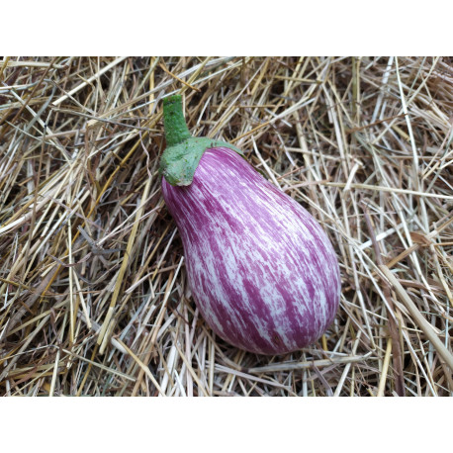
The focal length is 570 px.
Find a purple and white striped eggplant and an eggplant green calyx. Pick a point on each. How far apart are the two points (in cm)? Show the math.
Purple and white striped eggplant: pixel (246, 247), depth ~ 33.3 cm
Eggplant green calyx: pixel (182, 145), depth ~ 36.1 cm
Gap across the image ~ 7.5 cm
Depth gap = 36.1 - 33.3 = 2.8 cm
Straight-line distance = sqrt(gap across the image**2 + depth gap**2) = sqrt(7.5**2 + 2.8**2) = 8.0 cm
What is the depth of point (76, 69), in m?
0.404
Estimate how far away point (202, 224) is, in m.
0.346
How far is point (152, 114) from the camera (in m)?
0.392
